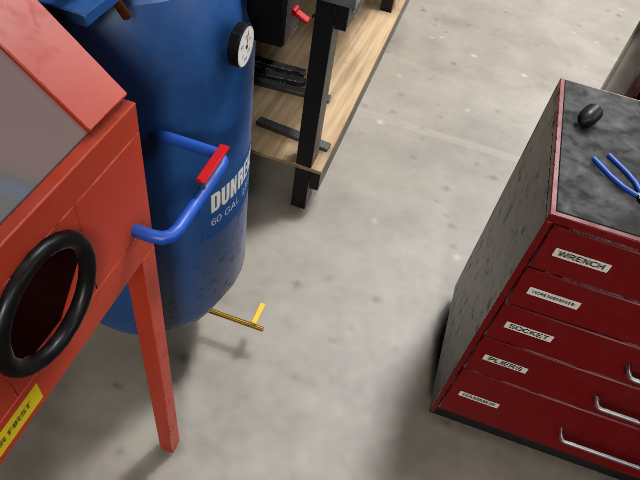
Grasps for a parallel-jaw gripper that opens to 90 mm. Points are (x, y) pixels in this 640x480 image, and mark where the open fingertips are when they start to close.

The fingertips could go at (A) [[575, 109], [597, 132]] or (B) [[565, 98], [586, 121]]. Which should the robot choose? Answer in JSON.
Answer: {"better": "A", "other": "finger_hits_object"}

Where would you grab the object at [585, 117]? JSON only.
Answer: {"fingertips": [[576, 113], [596, 129]]}

